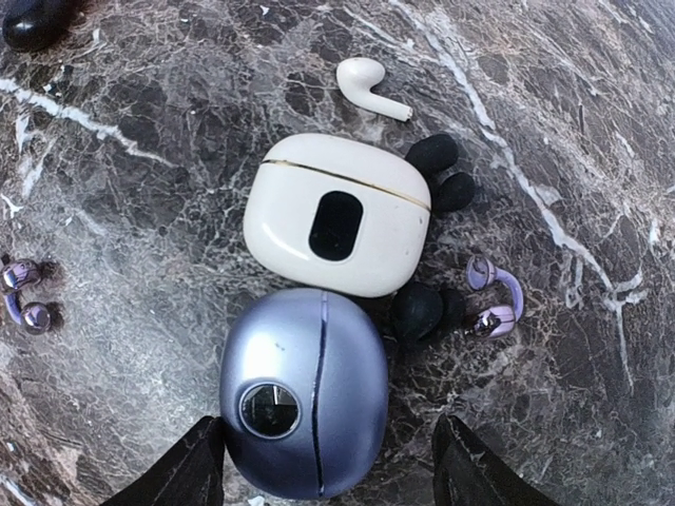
Cutting the photo along a vertical line between the purple clip earbud seen at (501,317) and the white earbud seen at (372,83), which half, right or left, would the purple clip earbud seen at (501,317) end up in?
A. right
B. left
-> A. right
If a vertical line is drawn on the image halfway between the white earbud seen at (372,83) and the purple clip earbud seen at (501,317), is the purple clip earbud seen at (501,317) to its right or left?
A. right
B. left
-> A. right
